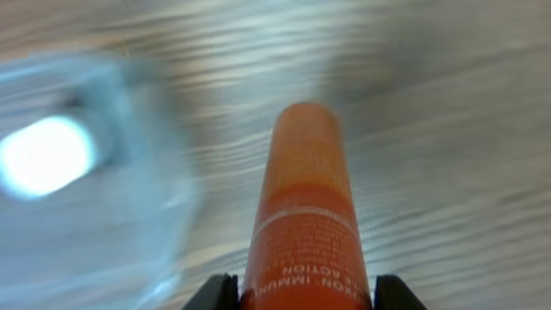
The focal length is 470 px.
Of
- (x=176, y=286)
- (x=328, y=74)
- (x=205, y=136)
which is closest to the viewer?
(x=328, y=74)

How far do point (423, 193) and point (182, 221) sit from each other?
167 mm

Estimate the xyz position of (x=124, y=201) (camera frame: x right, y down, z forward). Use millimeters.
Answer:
(-105, 32, 336)

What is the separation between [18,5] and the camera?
30.2 cm

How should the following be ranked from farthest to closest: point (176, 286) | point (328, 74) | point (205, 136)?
point (176, 286)
point (205, 136)
point (328, 74)

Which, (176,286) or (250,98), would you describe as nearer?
(250,98)

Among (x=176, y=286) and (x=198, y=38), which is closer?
(x=198, y=38)

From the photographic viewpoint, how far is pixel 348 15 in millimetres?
278

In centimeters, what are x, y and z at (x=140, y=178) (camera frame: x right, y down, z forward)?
(-9.2, 1.5, 32.9)

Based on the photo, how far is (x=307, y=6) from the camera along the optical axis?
11.01 inches

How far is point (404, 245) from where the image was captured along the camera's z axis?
32.2 cm

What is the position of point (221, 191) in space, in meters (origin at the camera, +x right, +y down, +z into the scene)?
(-0.036, 0.024, 0.325)

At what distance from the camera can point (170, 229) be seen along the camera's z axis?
340mm

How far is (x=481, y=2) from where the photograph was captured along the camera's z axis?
0.266 meters

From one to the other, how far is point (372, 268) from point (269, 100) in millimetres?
140

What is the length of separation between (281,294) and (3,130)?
0.314m

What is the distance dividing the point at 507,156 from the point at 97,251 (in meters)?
0.293

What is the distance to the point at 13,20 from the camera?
1.002ft

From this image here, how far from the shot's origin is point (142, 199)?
0.334m

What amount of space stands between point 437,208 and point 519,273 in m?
0.076

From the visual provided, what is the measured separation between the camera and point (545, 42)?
26.9 cm

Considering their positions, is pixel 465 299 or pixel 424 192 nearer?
pixel 424 192

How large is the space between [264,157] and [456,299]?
0.169 m
